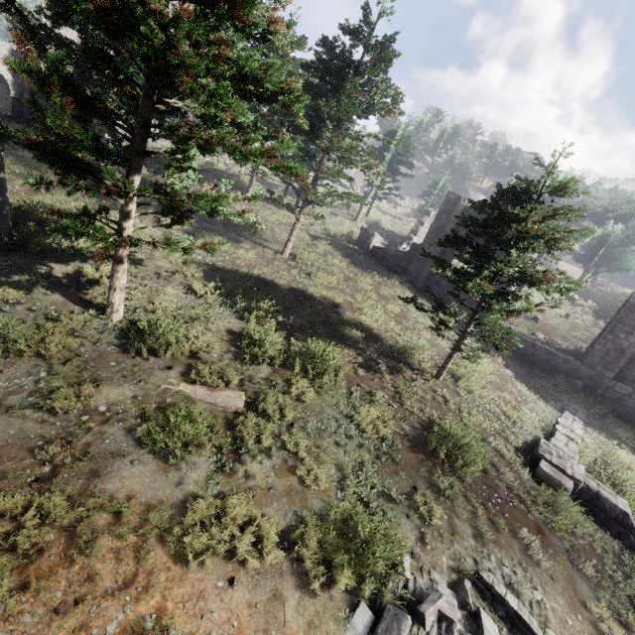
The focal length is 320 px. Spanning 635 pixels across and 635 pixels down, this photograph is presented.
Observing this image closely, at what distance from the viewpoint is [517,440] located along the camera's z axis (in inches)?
414

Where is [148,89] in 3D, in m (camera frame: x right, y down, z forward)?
(-3.58, -4.81, 6.71)

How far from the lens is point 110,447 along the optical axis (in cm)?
541

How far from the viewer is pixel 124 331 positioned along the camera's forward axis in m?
8.04

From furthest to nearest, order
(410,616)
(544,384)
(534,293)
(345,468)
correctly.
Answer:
1. (534,293)
2. (544,384)
3. (345,468)
4. (410,616)

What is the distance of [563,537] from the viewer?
7.71 meters

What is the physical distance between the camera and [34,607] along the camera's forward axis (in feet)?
11.7

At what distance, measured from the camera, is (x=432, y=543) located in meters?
6.40

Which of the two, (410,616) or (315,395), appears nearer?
(410,616)

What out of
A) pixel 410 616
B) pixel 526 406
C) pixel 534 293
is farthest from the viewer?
pixel 534 293

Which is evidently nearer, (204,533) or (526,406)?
(204,533)

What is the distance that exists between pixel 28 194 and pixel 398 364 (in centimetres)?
1704

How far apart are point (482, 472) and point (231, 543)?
20.5ft

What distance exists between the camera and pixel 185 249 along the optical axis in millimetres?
7656

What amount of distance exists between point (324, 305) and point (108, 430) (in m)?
9.57

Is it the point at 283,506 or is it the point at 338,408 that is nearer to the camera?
the point at 283,506

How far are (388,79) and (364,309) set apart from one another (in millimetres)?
10489

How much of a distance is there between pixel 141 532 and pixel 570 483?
427 inches

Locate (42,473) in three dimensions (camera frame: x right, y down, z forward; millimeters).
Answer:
(-4116, 2336, 4746)

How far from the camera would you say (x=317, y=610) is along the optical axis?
15.7 ft

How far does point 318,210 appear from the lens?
29.7 metres

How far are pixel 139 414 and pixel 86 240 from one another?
8.18 metres

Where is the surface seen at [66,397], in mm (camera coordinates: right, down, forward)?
(-4676, 1491, 5926)
